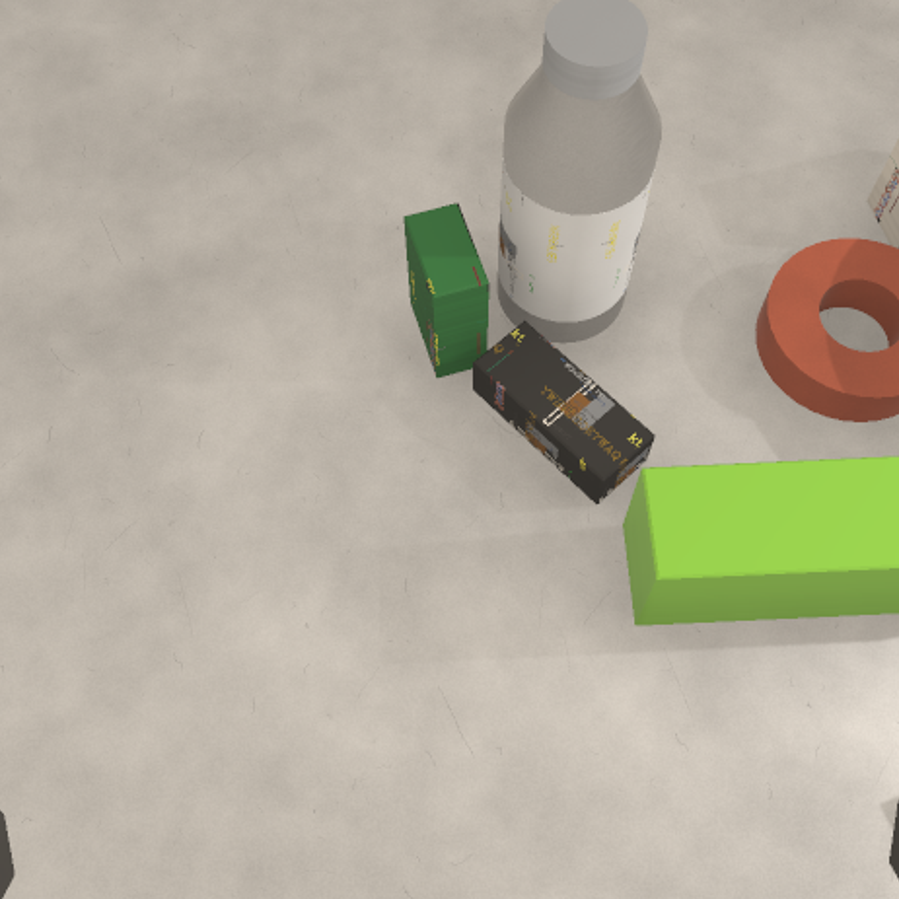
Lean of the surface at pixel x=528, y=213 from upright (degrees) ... 0 deg
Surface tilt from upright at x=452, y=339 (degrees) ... 0 deg
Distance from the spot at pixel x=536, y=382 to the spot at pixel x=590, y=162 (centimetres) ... 8.6 centimetres
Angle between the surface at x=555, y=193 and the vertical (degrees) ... 1 deg
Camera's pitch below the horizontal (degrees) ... 64 deg
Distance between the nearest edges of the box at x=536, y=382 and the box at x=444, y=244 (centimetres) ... 0.4 centimetres
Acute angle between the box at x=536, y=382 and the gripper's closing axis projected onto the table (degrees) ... 48 deg
